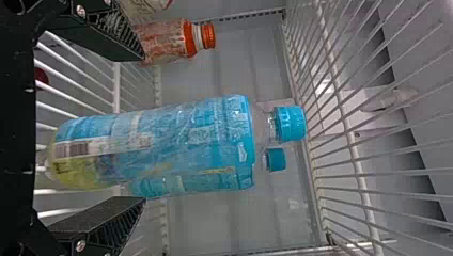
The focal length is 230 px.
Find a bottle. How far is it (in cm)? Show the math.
Pixel: (173, 40)
Endpoints: (172, 20), (180, 58)
Span in pixels = sqrt((180 - 172)^2 + (58 - 20)^2) = 39 px
Actual span ≈ 5.5 cm
Distance = focal length * actual span / span in pixels = 230 * 5.5 / 39 = 32.4 cm
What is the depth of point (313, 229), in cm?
42.1
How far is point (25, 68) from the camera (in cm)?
7.8
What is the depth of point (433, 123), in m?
0.379
